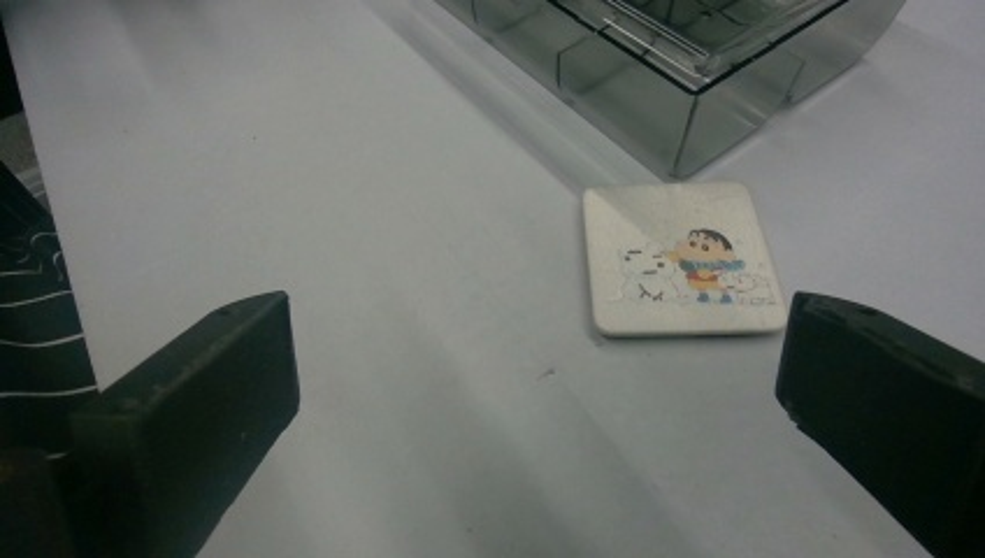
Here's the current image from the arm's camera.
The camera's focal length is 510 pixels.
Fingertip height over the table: 0.05 m
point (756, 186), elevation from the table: 0.00 m
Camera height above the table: 0.15 m
